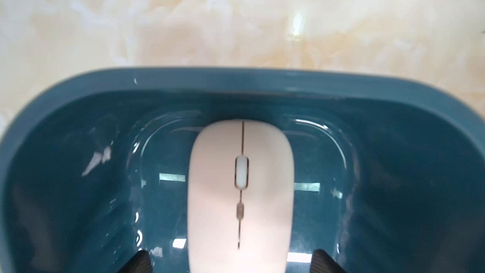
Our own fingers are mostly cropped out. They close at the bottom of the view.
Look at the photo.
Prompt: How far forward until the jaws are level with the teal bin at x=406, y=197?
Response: 0.3 inches.

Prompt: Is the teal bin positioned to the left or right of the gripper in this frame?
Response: Right.

